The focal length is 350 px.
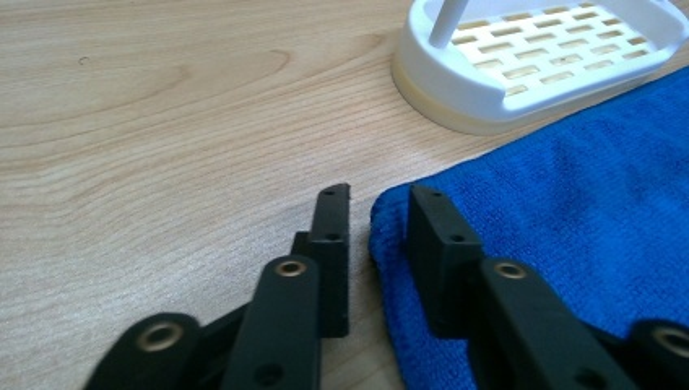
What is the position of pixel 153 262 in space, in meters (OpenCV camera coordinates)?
(-0.054, 0.019, 0.099)

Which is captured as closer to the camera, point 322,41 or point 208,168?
point 208,168

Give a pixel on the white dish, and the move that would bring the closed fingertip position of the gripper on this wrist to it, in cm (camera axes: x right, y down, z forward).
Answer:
[527, 65], offset (7.5, -6.8, 4.9)

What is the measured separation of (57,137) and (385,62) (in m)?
0.13

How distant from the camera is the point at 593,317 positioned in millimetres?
100

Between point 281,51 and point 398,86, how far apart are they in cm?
5.4

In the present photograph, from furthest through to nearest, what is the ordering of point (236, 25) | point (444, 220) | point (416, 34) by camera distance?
point (236, 25), point (416, 34), point (444, 220)

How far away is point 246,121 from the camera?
0.13m

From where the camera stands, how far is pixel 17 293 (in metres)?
0.09

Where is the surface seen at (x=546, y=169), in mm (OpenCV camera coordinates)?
(81, -10, 141)

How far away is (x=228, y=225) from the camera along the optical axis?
10.9 cm

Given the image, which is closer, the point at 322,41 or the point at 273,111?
the point at 273,111

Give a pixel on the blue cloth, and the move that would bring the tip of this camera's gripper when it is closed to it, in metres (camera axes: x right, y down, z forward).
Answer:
[569, 212], offset (0.075, -0.001, 0.019)

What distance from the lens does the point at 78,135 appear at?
115mm

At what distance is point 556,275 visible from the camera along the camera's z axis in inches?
4.66

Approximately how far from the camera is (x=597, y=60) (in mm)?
174

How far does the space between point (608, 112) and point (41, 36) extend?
0.25 metres

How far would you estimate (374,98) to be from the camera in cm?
15.1
